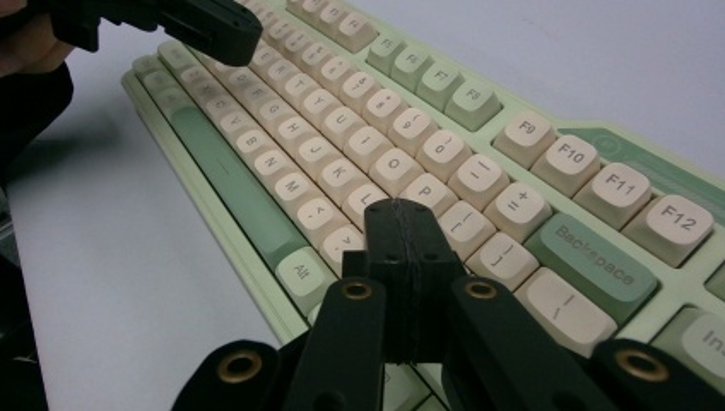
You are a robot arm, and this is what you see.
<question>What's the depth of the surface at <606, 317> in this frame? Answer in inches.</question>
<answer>4.3 in</answer>
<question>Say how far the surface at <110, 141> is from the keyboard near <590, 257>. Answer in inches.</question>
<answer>11.0 in</answer>
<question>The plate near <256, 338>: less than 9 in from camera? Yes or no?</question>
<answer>not in frame</answer>
